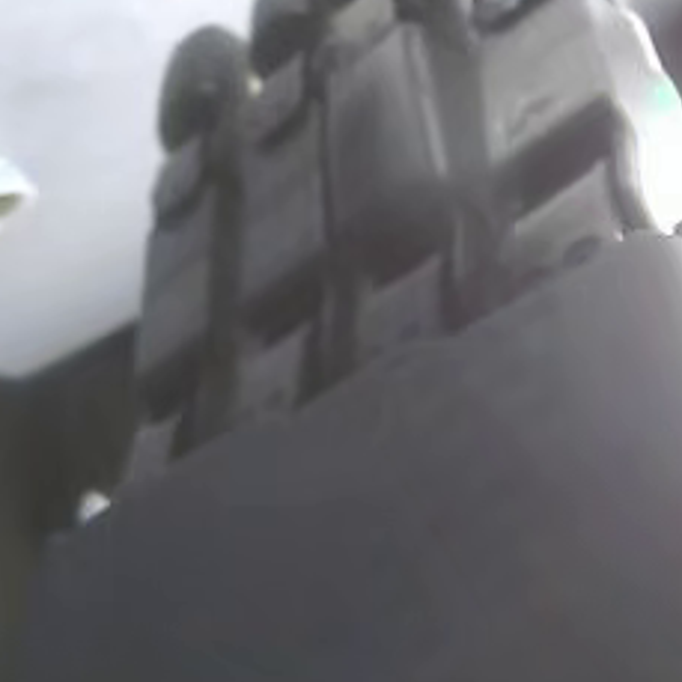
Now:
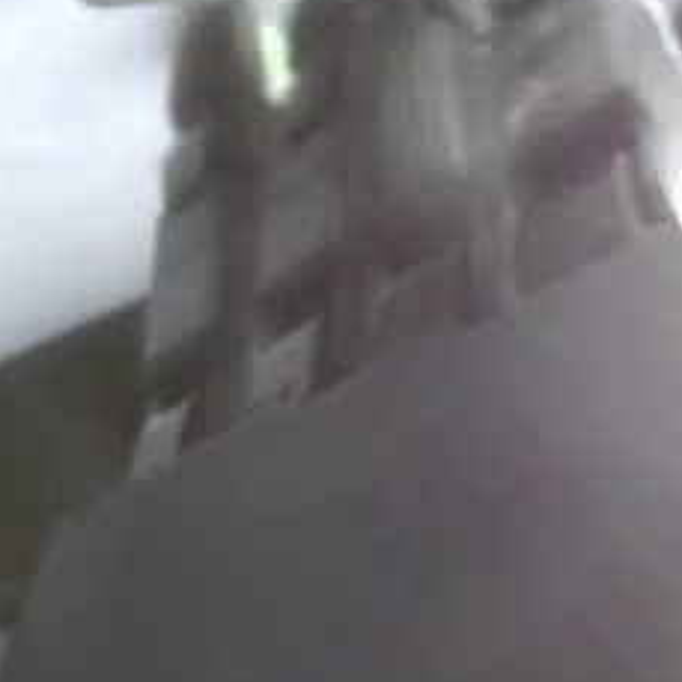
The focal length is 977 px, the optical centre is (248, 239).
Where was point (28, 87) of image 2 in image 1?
out of view
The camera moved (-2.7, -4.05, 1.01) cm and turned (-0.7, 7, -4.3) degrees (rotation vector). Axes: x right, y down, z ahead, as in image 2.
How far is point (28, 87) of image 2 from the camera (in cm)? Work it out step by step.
In image 1: out of view, so can't triangulate
Depth ~ 28.1 cm
